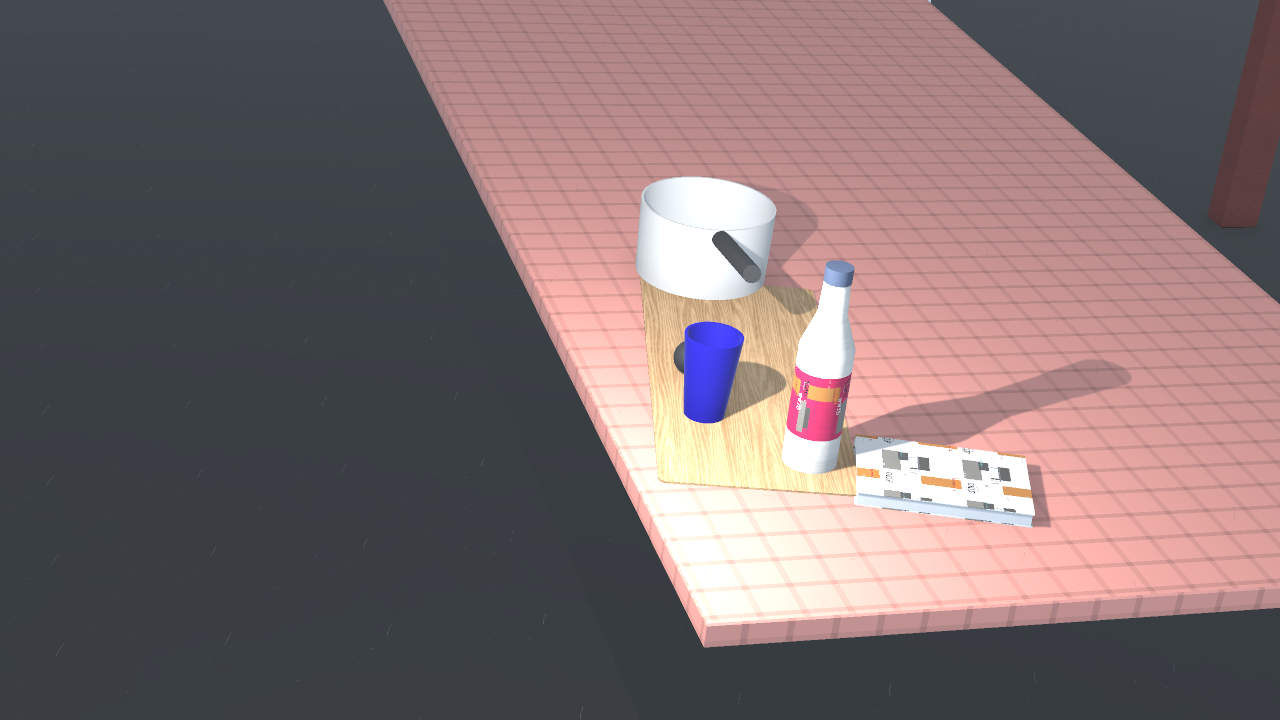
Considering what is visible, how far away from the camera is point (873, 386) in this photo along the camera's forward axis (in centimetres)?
251.5

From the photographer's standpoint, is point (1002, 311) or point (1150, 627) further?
point (1150, 627)

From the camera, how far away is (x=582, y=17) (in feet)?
11.858

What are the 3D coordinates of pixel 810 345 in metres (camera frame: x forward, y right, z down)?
(2.255, 0.178, -0.015)

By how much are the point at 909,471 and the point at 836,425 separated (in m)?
0.095

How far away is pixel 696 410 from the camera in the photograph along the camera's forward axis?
7.810ft

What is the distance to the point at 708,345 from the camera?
2.399m

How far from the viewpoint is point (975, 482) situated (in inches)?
90.70

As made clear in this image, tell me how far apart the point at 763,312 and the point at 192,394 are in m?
1.298

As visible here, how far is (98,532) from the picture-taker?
3190 mm

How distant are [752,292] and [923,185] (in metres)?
0.504

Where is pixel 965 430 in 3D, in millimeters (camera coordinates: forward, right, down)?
(2442, 368, 80)

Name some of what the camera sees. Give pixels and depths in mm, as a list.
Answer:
- cup (709, 369): 2349 mm
- book (942, 481): 2298 mm

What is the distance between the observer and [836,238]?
289.3 cm

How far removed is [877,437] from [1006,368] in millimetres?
296

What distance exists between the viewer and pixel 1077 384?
8.453ft

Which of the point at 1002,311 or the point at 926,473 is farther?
the point at 1002,311

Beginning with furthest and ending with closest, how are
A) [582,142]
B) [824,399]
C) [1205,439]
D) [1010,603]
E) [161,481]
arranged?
1. [161,481]
2. [582,142]
3. [1205,439]
4. [824,399]
5. [1010,603]
